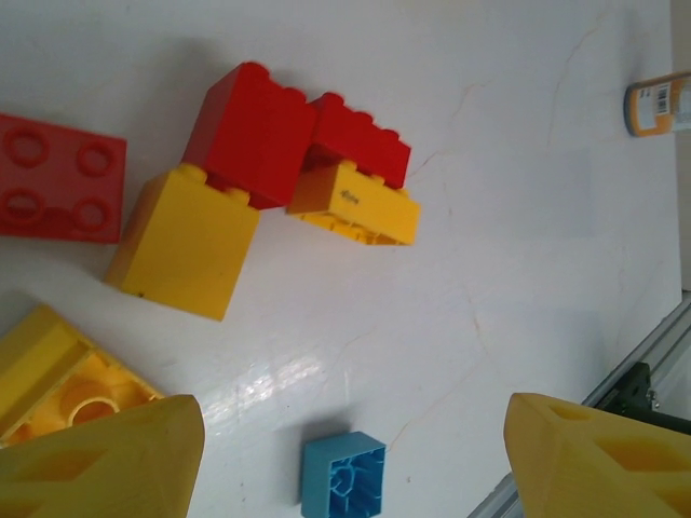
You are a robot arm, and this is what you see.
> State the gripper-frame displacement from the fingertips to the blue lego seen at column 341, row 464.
4 millimetres to the left / 92 millimetres down / 60 millimetres forward
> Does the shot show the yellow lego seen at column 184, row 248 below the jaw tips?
no
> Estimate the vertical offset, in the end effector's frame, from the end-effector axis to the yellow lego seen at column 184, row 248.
20 millimetres up
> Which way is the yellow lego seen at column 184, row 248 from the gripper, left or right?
left
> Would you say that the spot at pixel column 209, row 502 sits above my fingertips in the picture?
no
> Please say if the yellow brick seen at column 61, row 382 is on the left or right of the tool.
left
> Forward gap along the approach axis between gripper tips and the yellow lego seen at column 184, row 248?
46 millimetres
